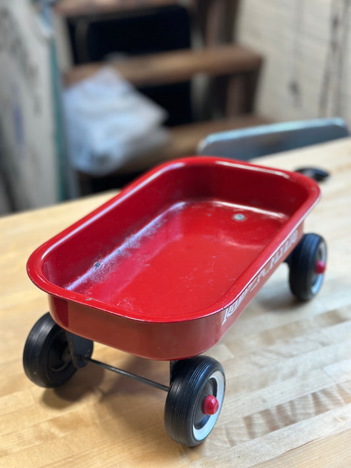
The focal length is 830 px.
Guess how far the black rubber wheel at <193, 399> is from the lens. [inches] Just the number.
29.4
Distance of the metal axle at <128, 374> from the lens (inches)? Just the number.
32.0
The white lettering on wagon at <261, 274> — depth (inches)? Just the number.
31.8
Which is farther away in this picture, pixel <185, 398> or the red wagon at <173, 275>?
red wagon at <173, 275>
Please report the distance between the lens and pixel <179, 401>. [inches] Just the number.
29.4
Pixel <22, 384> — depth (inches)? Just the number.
33.7
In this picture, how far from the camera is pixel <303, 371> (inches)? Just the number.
34.0
